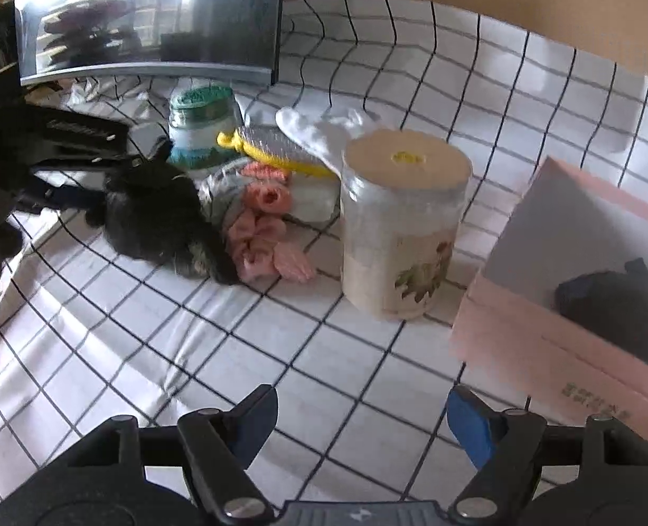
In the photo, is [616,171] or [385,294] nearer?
[385,294]

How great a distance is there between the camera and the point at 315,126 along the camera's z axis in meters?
0.331

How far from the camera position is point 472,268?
0.293 m

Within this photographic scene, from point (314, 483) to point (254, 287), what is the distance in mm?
145

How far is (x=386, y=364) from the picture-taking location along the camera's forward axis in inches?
9.13

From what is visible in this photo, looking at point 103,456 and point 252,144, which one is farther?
point 252,144

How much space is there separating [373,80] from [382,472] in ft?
1.188

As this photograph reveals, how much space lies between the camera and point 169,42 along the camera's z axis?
38.7 centimetres

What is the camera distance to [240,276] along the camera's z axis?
27.7cm

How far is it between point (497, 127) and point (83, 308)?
0.415 metres

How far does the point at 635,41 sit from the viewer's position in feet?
0.796

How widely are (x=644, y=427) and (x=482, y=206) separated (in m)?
0.249

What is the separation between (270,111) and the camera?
43.9 centimetres

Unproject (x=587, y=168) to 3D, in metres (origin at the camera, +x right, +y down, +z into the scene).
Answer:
(0.269, -0.106, 0.336)

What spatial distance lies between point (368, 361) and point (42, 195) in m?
0.255

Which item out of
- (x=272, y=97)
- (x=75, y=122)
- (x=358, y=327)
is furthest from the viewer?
(x=272, y=97)

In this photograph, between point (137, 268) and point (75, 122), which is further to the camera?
point (137, 268)

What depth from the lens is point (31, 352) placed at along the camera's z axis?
238mm

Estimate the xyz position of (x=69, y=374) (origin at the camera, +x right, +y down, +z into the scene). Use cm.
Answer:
(-18.1, 7.2, 22.6)

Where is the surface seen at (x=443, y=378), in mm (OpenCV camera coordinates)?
(72, 69, 224)

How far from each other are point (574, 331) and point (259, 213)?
228 millimetres

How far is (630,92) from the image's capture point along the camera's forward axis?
27.0cm

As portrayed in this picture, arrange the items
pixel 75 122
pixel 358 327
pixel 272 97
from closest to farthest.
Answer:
pixel 75 122 → pixel 358 327 → pixel 272 97
